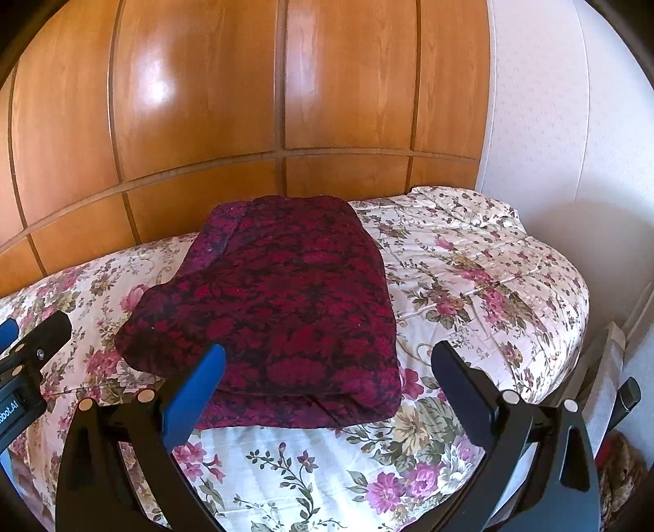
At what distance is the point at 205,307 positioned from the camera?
0.14 m

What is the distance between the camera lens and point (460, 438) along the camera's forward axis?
0.582 ft

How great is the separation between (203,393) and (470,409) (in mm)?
99

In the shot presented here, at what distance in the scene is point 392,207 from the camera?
2.010ft

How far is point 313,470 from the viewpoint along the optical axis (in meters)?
0.16

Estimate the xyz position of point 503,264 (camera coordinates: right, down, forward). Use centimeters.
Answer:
(37.5, -2.2, 44.4)

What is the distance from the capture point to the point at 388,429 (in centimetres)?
19.1

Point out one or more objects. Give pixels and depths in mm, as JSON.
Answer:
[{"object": "wooden panelled wall", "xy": [204, 102], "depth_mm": 388}, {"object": "floral bedspread", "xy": [470, 261], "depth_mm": 447}]

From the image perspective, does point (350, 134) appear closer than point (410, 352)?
No

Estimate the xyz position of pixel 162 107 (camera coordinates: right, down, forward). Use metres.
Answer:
(-0.336, -0.343, 0.348)

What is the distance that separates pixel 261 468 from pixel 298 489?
35mm

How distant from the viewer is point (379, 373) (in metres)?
0.15

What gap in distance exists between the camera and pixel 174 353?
0.12 meters

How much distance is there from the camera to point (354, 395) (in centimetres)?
14.0

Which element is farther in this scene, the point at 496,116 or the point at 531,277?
the point at 496,116

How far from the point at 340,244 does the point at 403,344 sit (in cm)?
14.6

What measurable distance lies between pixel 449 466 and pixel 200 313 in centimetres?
23.7

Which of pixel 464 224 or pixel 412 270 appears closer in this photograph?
pixel 412 270
